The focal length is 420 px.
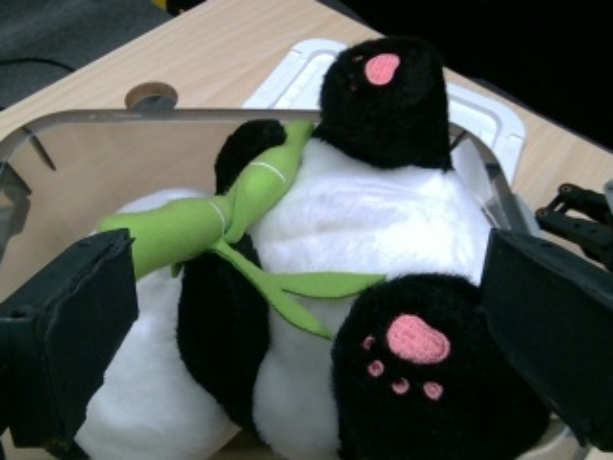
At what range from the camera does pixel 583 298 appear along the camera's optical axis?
71 millimetres

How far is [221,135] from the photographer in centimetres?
21.4

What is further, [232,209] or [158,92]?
[158,92]

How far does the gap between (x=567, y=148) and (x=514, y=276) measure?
39.6 centimetres

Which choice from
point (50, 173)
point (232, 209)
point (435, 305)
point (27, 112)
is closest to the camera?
point (435, 305)

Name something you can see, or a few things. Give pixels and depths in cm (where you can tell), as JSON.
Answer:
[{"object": "box wall", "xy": [83, 125], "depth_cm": 19.4}, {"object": "green bamboo stalk", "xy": [192, 225]}, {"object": "panda", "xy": [363, 219], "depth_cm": 13.4}]

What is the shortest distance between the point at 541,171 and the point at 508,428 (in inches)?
13.47

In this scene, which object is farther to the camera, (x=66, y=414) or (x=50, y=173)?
(x=50, y=173)

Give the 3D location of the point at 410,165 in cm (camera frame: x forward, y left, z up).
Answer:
(14.6, -3.5, 2.2)

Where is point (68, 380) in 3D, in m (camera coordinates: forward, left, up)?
(0.065, 0.039, -0.025)

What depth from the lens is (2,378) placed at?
2.26 inches

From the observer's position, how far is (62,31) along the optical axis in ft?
4.605

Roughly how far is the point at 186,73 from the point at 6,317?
0.399 meters

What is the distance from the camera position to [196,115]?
206 millimetres

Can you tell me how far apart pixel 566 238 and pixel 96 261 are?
1.001 feet

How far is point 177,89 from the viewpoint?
15.63 inches

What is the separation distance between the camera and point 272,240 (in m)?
0.142

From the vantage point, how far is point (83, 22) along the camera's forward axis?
1.447 metres
